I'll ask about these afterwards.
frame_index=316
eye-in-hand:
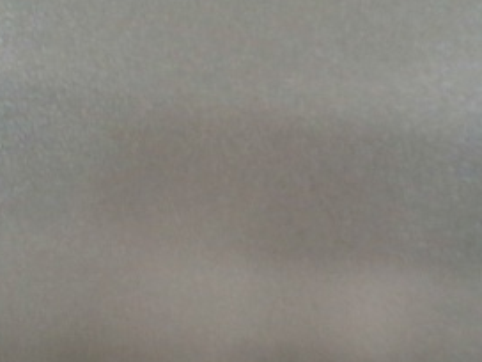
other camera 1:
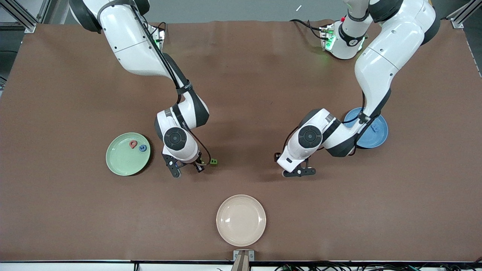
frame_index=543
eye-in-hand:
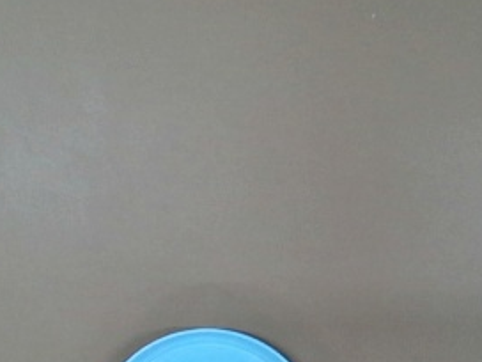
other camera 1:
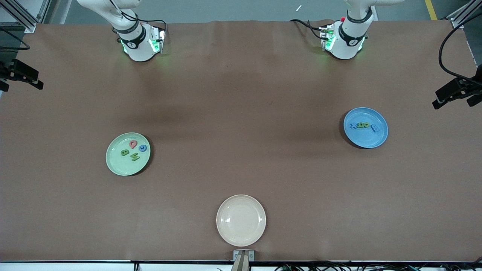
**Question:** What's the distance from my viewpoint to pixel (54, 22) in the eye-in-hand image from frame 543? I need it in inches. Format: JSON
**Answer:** {"estimate_in": 24.5}

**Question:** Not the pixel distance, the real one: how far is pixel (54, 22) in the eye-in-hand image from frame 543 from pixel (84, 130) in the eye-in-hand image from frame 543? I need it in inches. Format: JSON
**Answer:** {"estimate_in": 3.8}

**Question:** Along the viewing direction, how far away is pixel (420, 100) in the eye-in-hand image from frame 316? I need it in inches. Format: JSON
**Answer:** {"estimate_in": 5.7}

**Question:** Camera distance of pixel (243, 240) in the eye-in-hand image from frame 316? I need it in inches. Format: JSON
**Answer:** {"estimate_in": 5.8}

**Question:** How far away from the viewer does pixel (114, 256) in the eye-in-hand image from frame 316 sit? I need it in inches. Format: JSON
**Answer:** {"estimate_in": 5.8}

